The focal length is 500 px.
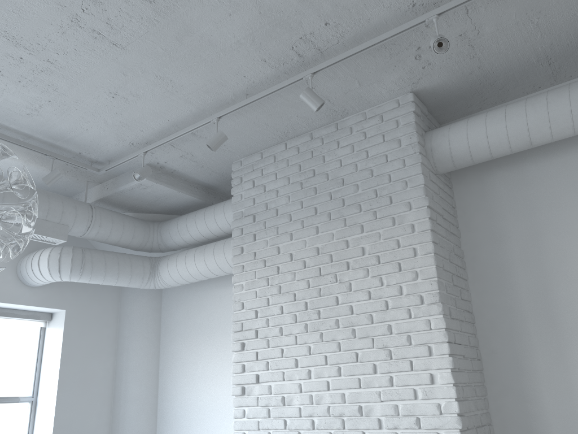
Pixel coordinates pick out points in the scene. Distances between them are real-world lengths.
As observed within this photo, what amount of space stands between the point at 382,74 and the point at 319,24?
0.65 metres

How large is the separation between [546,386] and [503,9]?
2.21 m

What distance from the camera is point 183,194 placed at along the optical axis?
4597 millimetres

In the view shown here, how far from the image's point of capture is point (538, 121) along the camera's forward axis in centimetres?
299

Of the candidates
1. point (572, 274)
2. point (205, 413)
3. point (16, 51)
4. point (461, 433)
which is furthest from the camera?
point (205, 413)

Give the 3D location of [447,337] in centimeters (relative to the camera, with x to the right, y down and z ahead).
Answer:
(91, 69, 287)

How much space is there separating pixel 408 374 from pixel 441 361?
0.22 m

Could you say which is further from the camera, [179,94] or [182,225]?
[182,225]

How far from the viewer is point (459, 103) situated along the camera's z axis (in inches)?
142

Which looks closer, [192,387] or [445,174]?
[445,174]

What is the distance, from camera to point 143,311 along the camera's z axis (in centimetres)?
518

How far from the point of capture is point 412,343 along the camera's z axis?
9.76 ft

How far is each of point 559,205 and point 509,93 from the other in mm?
865

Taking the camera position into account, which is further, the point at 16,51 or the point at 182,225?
the point at 182,225

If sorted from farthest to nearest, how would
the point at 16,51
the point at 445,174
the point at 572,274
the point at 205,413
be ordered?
the point at 205,413, the point at 445,174, the point at 572,274, the point at 16,51

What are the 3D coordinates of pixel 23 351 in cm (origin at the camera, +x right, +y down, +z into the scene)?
(-1293, 655, 2437)

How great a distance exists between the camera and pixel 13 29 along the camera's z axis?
2.71 metres

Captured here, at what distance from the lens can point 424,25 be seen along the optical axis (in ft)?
9.26

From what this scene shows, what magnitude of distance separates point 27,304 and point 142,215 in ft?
4.26

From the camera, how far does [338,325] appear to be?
10.9 feet

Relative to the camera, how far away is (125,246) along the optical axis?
4729 millimetres

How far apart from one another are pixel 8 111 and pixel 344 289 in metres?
2.60

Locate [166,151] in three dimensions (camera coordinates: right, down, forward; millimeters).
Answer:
(-1002, -534, 4104)
